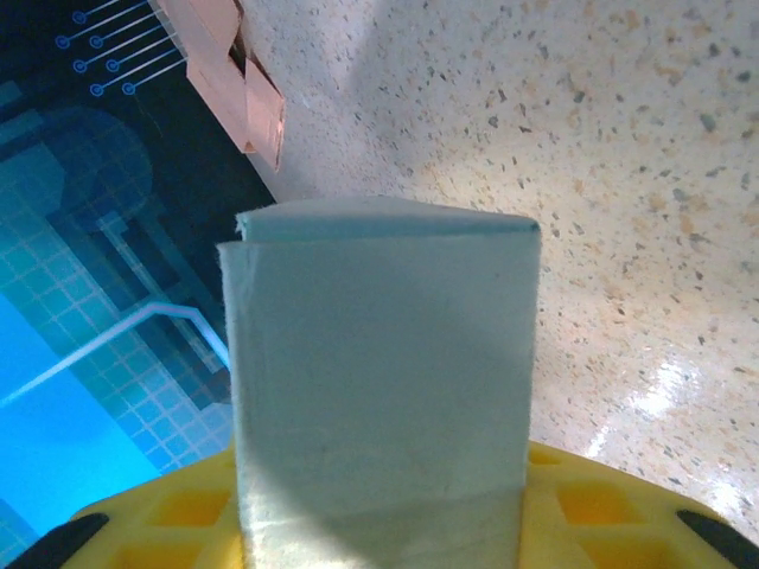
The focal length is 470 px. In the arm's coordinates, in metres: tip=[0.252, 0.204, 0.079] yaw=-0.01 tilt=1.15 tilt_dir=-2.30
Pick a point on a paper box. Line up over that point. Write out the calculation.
Paper box: at (380, 356)
Where the gripper would land: (646, 271)
Offset right in the picture ≈ -0.010 m
Offset up in the picture ≈ 0.043 m (measured parallel to the ground, though from here the point appears below the landing spot)
Picture right, in the arm's axes = (cos(yaw), sin(yaw)) = (cos(-0.01), sin(-0.01)) = (1.000, -0.010)
Picture up, in the arm's axes = (-sin(yaw), cos(yaw)) = (0.010, 1.000)
Move = offset right × picture right + offset up × picture up = -0.010 × (1.000, -0.010) + 0.043 × (0.010, 1.000) = (-0.010, 0.043) m
New position = tip + move = (0.252, 0.204) + (-0.010, 0.043) = (0.242, 0.247) m
Distance to move = √((-0.010)² + 0.043²) = 0.044 m
Lined up before moving (within 0.02 m)? 0.044 ≥ 0.02, so no
